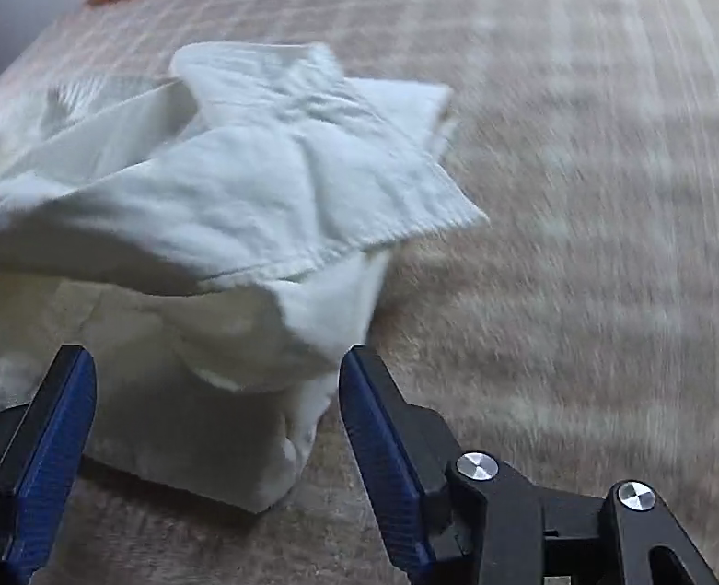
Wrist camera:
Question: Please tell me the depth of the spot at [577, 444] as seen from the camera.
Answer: 16.4 cm

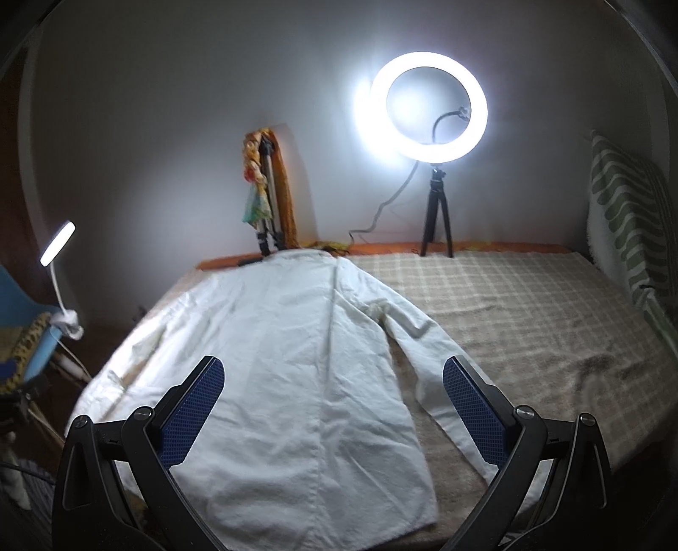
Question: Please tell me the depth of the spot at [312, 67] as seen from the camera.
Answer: 45.7 cm

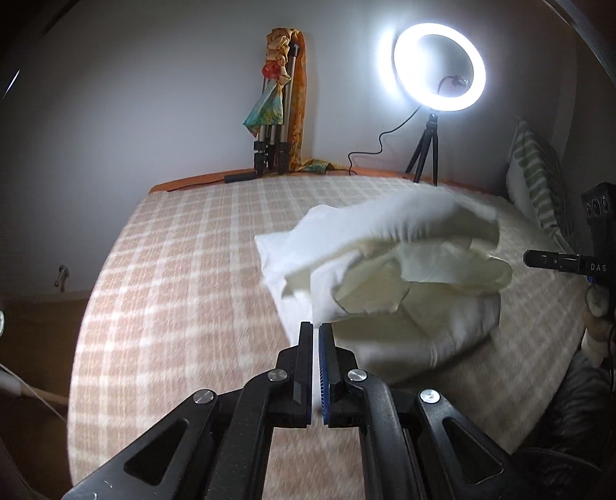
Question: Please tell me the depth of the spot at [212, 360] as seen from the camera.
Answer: 17.2 cm

